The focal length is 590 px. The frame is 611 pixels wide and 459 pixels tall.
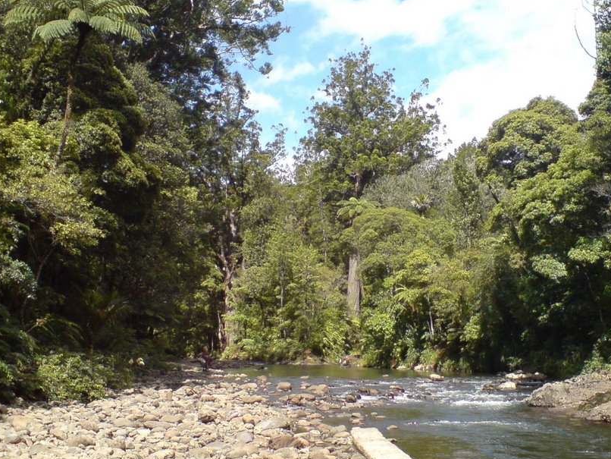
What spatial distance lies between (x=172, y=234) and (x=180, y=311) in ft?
20.0

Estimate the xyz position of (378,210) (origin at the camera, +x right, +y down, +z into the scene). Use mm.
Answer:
(5073, -1312, 40705)

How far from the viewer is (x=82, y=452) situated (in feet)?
30.3

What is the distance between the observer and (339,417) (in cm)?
1431

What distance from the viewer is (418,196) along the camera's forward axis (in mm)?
45249

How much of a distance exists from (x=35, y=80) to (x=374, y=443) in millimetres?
15563

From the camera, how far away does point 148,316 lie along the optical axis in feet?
90.6

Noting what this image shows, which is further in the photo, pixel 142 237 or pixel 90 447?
pixel 142 237

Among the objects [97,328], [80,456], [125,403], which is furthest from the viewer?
[97,328]

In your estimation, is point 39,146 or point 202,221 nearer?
point 39,146

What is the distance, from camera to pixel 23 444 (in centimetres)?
936

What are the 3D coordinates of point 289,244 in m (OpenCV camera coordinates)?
(-1.08, 1.03, 40.07)

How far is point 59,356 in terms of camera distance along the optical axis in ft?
48.1

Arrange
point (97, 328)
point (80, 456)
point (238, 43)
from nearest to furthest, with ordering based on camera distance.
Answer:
point (80, 456) → point (97, 328) → point (238, 43)

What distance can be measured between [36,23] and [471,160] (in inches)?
1384

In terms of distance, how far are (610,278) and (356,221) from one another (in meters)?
23.5

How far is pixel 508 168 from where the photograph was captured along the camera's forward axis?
33646 mm

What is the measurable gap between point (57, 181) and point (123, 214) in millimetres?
6551

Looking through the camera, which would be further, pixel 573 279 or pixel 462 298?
pixel 462 298

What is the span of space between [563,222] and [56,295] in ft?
56.0

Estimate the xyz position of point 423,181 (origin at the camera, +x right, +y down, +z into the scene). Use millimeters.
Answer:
(9444, -3823, 46904)

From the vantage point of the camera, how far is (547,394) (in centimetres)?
1617

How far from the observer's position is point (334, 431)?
12188mm
